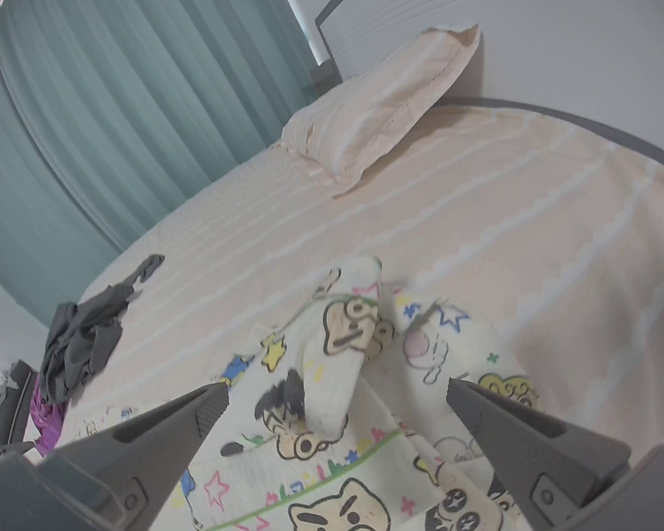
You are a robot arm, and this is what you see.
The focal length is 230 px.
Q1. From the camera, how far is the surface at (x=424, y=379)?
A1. 5.5 inches

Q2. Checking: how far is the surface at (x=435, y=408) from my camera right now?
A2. 4.9 inches

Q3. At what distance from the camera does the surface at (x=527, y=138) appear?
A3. 10.6 inches

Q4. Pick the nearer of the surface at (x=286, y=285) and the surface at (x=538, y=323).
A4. the surface at (x=538, y=323)

